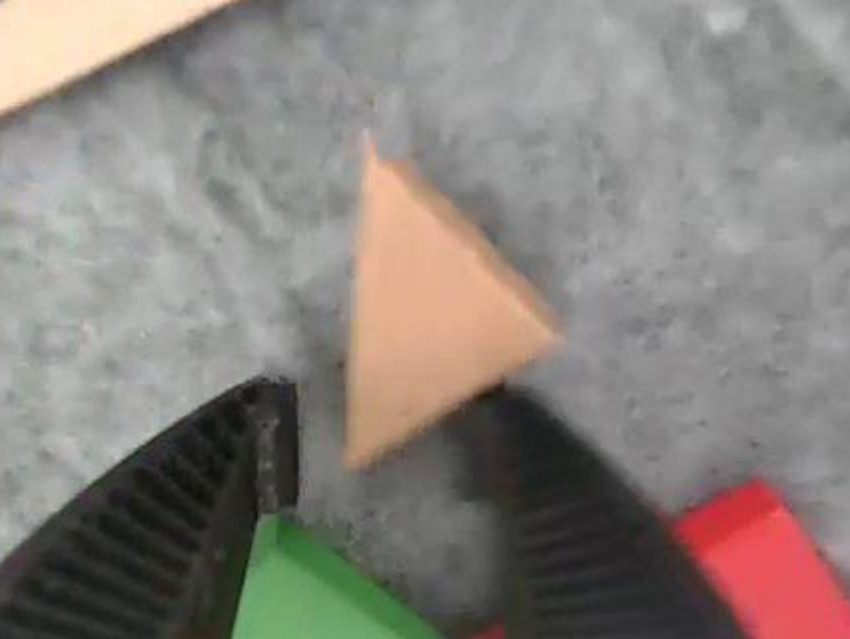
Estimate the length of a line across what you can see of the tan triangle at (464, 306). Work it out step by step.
Actual size: about 2.7 cm
Endpoints: (354, 299), (553, 312)
Size in the image = sqrt((553 - 354)^2 + (312 - 299)^2) = 199 px
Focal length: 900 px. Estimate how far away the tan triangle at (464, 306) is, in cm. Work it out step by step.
Distance from the camera = focal length * actual size / size in the image = 900 * 2.7 / 199 = 12.2 cm
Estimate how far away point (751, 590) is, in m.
0.13
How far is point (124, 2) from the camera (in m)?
0.10
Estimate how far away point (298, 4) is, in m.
0.10
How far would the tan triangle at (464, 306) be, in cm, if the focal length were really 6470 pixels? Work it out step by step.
Distance from the camera = focal length * actual size / size in the image = 6470 * 2.7 / 199 = 87.8 cm
